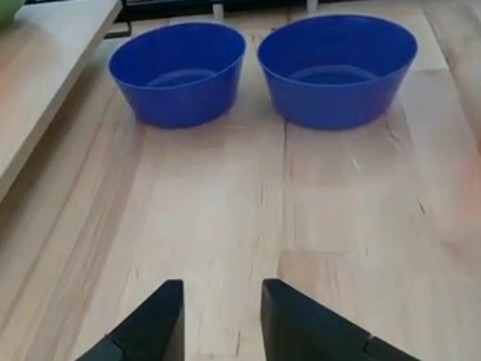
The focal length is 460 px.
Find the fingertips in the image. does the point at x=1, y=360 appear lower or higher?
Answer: lower
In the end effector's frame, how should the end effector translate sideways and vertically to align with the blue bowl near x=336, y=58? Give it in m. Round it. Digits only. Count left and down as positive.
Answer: -0.13, -0.06
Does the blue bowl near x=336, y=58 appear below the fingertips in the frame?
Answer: no
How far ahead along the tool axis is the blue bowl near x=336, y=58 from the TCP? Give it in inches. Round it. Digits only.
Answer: 14
